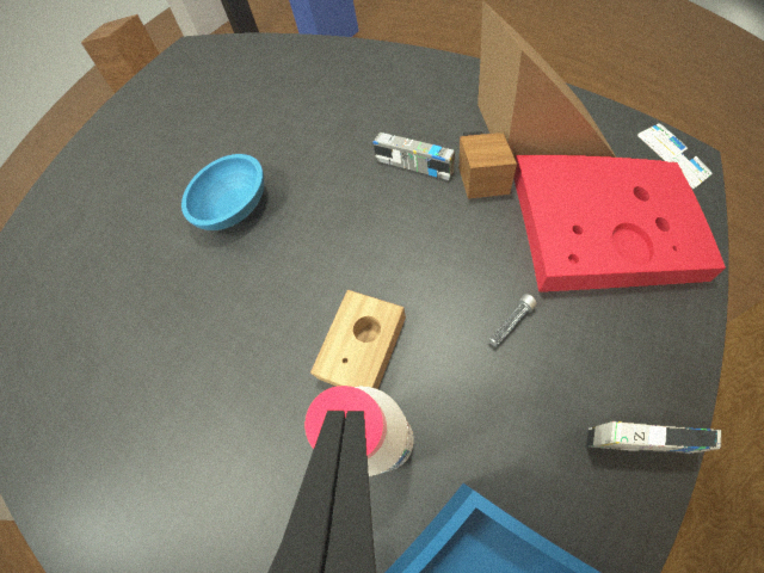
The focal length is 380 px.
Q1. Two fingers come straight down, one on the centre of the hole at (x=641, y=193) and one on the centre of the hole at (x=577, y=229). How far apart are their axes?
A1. about 8.3 centimetres

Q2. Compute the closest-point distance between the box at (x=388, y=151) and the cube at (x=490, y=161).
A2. about 0.5 centimetres

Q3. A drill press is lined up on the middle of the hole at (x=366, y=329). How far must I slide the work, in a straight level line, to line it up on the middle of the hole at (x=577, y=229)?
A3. about 17.1 centimetres

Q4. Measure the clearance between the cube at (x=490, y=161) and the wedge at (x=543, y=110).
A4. about 0.3 centimetres

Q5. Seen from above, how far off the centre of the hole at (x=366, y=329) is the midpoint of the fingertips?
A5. about 7.8 centimetres

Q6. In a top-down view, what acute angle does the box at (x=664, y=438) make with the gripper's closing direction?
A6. about 14 degrees

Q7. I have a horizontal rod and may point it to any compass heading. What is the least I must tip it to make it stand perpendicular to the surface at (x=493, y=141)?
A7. about 90 degrees

